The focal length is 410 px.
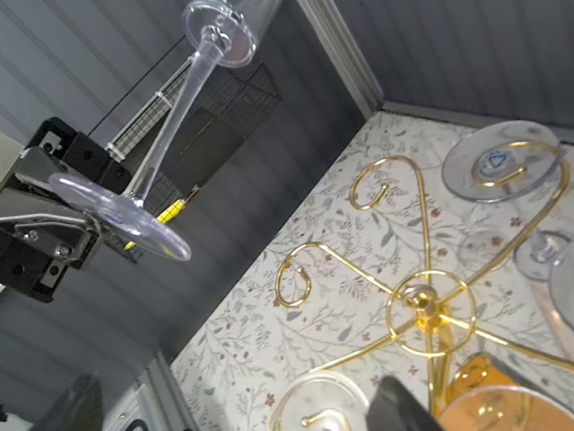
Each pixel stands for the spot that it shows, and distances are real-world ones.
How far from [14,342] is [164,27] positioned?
60.6 cm

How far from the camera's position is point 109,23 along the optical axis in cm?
63.4

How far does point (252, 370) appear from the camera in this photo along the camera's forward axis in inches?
29.34

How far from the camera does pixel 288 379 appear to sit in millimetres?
698

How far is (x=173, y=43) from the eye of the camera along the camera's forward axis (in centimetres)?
70.6

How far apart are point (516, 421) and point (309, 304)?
0.555m

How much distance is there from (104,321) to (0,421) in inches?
13.19

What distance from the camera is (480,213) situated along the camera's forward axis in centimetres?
68.6

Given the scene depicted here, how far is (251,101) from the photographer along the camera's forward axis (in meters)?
0.805

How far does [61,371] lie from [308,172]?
2.152 ft

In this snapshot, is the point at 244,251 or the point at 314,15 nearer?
the point at 314,15

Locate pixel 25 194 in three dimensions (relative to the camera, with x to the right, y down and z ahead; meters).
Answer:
(-0.147, -0.011, 0.211)

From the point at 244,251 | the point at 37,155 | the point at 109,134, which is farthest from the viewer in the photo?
the point at 244,251

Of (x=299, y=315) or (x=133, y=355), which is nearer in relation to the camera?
(x=299, y=315)

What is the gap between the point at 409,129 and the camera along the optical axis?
87.5 cm

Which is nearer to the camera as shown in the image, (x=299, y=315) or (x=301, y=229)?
(x=299, y=315)

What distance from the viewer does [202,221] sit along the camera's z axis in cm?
86.2

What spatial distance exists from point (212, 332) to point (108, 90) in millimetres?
491

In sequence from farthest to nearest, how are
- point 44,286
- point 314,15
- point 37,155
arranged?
point 314,15 → point 44,286 → point 37,155

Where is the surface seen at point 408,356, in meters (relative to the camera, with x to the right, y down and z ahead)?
(0.165, 0.180, 0.622)

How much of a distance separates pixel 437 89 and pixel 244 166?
16.69 inches

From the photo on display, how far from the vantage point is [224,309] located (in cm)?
86.9

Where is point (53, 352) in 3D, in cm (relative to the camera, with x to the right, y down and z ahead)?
(-45.3, 24.6, 76.6)
